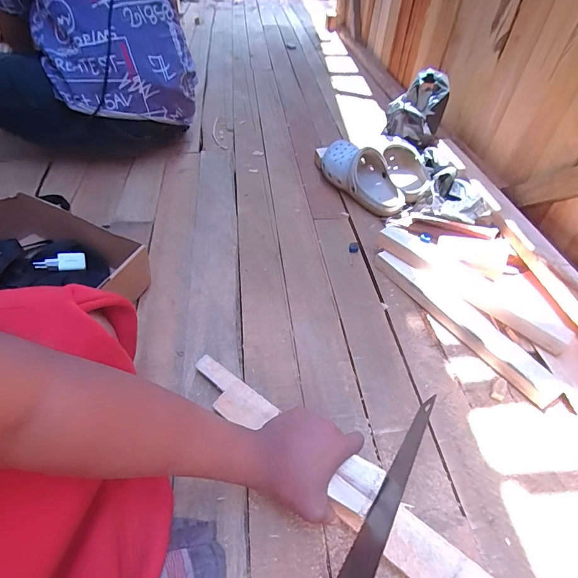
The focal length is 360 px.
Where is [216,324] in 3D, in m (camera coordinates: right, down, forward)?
(-0.125, 0.061, 0.616)

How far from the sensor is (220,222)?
0.80 m

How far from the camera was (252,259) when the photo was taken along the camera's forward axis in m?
0.74

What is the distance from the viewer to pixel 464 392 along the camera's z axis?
1.818 ft

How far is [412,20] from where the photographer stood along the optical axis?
1.27 meters

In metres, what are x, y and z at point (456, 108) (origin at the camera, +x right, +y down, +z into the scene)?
(0.497, -0.537, 1.068)

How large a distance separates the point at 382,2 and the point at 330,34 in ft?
1.53

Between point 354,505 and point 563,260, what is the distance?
2.000 ft

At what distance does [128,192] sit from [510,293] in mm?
880

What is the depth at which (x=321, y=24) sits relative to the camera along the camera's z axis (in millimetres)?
2015

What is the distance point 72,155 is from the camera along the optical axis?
0.91 metres

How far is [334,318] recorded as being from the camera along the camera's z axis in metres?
0.64

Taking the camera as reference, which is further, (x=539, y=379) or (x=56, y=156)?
(x=56, y=156)

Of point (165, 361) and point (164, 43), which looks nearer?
point (165, 361)

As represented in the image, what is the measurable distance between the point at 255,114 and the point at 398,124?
52.8cm

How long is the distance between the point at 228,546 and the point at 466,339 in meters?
0.47

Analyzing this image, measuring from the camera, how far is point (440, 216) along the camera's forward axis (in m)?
0.78

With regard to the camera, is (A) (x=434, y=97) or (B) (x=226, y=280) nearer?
(B) (x=226, y=280)

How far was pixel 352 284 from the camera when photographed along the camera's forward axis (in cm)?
70.4

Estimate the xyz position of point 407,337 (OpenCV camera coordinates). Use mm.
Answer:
(206, 85, 623)

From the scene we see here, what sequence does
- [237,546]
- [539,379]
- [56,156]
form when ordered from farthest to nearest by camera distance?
[56,156] > [539,379] > [237,546]

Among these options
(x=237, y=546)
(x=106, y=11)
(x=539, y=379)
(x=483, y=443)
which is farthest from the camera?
(x=106, y=11)

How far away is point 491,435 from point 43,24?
4.019 feet
